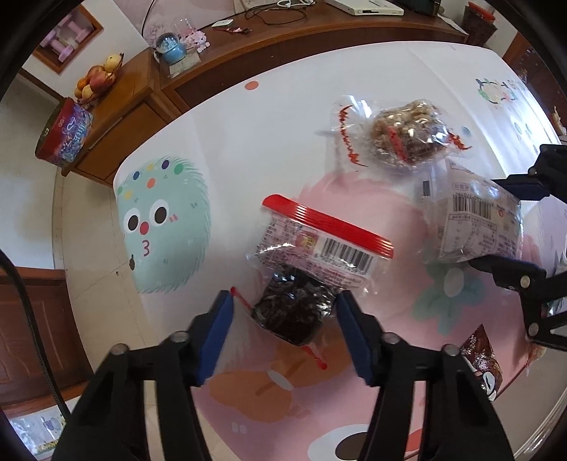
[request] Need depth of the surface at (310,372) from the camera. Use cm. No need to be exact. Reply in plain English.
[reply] 12 cm.
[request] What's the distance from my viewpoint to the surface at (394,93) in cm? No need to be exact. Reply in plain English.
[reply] That's 14 cm.
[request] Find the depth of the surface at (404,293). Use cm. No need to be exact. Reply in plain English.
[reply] About 12 cm.
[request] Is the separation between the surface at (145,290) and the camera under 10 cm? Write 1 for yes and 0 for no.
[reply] 0
